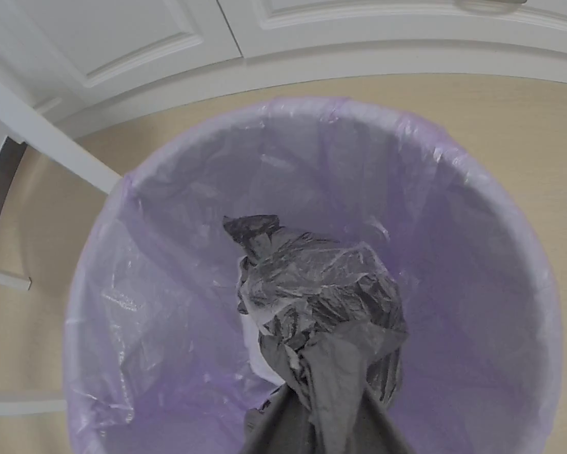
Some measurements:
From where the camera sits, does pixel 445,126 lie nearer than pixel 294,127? No
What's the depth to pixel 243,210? It's roughly 166 millimetres from the lens.
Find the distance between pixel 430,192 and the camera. Estimated at 111 millimetres.
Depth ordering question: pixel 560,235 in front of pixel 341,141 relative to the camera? No
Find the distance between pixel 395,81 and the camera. 417 millimetres from the camera.
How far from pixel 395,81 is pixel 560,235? It's about 374 millimetres.
